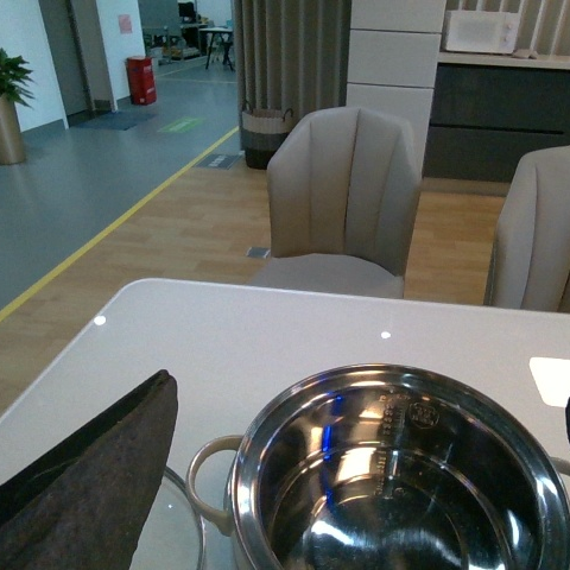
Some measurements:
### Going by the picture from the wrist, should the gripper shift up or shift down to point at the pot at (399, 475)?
down

